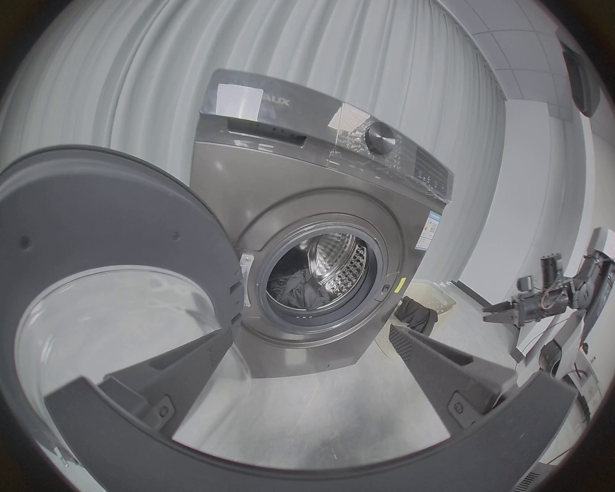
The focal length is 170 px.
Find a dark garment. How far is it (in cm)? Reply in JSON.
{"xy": [299, 291], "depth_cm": 52.6}
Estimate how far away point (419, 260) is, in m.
0.438
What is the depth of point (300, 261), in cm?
66.4
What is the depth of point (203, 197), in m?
0.237
